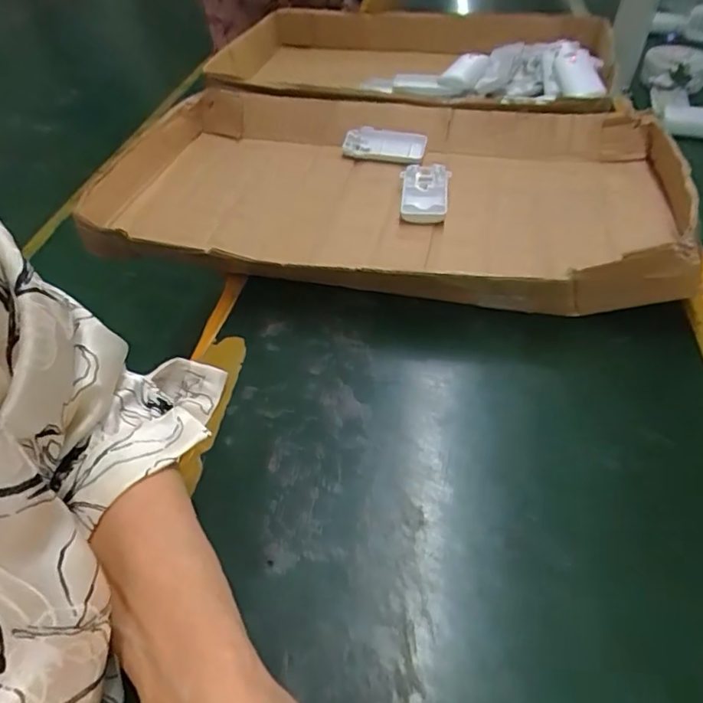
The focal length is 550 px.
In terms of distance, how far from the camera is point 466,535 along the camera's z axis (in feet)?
1.076

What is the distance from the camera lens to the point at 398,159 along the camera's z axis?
61.5 centimetres

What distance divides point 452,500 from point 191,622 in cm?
17.9

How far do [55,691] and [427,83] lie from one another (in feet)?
2.423

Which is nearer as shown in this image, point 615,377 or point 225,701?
point 225,701

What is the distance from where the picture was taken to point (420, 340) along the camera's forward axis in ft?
1.467

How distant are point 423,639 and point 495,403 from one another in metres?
0.173

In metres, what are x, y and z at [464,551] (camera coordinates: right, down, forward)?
(0.066, 0.117, 0.321)

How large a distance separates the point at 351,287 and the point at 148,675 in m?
0.324

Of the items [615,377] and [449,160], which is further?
[449,160]

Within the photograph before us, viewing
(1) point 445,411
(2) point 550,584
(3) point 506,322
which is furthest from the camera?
(3) point 506,322

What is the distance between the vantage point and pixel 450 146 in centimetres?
64.4

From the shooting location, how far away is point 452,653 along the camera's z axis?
28.3 cm

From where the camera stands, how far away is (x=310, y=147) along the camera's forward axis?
26.52 inches

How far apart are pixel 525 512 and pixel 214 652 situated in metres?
0.206

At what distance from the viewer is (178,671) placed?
0.210 meters

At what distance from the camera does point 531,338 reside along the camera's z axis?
0.442 metres

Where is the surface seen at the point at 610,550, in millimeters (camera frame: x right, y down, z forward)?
(150, 115, 320)

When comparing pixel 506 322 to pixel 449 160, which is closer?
pixel 506 322

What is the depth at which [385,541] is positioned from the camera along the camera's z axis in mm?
323

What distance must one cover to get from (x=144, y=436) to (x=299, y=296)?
225mm

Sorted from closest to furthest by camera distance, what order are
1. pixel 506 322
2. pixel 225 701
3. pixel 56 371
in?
pixel 225 701 < pixel 56 371 < pixel 506 322

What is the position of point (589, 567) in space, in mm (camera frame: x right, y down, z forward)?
(135, 122, 313)
